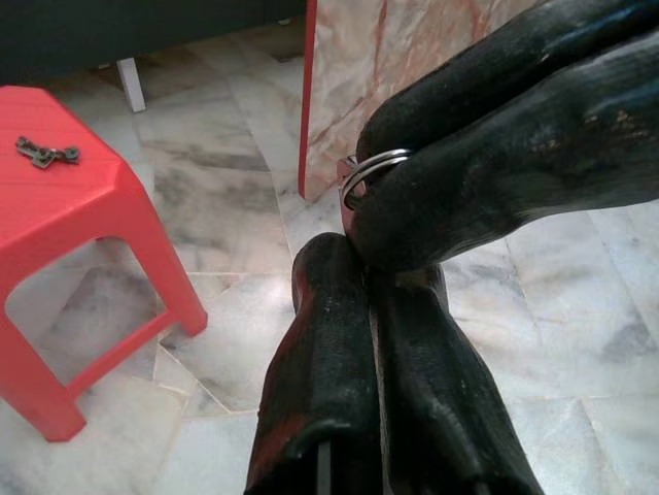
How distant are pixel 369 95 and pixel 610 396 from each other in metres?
0.86

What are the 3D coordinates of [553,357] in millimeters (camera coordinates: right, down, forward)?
(524, 256, 989)

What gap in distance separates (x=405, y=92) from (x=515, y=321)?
1.07m

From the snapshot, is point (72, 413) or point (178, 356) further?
point (178, 356)

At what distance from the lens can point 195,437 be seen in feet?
2.55

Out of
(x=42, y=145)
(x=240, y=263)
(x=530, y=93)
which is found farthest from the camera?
(x=240, y=263)

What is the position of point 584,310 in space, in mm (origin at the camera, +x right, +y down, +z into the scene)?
(655, 161, 1084)

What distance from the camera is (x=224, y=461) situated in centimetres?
76.2

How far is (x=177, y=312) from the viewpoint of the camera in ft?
2.58

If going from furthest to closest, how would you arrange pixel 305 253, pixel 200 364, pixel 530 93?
1. pixel 200 364
2. pixel 305 253
3. pixel 530 93

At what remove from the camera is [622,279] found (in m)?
1.17

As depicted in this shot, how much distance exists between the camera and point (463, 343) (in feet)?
0.21

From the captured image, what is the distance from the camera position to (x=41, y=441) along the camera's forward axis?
74.0 cm

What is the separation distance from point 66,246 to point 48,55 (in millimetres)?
649

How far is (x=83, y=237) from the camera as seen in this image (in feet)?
1.73

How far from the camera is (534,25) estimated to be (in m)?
0.06

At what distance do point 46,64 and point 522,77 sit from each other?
1.15 metres

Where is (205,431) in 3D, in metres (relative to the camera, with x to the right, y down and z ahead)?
(-0.239, 0.342, 0.784)

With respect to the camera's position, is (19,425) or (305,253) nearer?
(305,253)

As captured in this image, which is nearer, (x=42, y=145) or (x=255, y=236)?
(x=42, y=145)

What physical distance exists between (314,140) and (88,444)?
2.215ft

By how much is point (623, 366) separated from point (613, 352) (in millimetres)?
38

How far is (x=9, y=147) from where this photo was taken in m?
0.54
